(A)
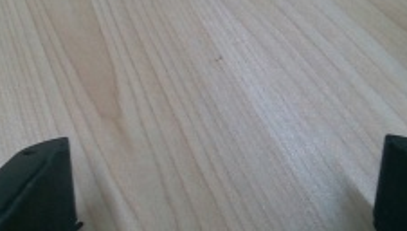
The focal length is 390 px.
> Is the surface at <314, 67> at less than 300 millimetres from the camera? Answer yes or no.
yes
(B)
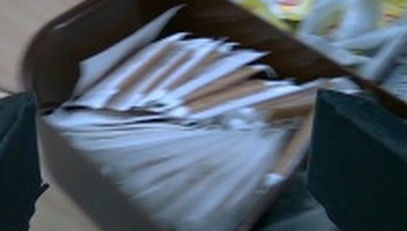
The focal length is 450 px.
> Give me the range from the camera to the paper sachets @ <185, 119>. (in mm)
205 millimetres
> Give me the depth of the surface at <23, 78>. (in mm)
183 millimetres
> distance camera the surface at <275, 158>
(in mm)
190 millimetres
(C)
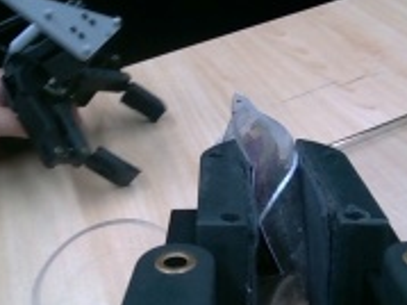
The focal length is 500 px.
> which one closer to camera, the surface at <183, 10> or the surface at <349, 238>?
the surface at <349, 238>
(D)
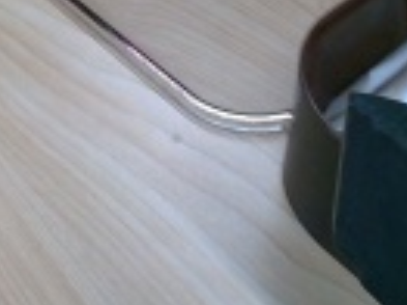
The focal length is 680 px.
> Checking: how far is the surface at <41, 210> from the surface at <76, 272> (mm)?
31 millimetres
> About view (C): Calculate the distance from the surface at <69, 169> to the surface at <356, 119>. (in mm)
258 millimetres
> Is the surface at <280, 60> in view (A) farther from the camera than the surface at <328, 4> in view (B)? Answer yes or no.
no
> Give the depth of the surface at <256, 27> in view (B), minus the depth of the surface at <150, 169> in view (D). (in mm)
-37 millimetres
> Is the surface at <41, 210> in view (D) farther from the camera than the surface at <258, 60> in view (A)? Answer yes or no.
yes
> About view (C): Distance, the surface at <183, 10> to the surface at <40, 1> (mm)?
715 millimetres
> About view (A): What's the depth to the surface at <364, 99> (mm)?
121 millimetres
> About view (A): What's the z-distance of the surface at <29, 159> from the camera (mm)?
76 millimetres
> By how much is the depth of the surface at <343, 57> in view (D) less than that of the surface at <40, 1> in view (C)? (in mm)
107 millimetres
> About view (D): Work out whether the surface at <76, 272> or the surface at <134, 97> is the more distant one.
the surface at <134, 97>
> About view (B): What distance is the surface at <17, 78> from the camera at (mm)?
257 millimetres
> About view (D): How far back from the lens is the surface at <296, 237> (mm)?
264 millimetres
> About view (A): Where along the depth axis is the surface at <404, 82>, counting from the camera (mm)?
125 millimetres
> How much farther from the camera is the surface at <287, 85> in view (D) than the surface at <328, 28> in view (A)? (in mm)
173 millimetres
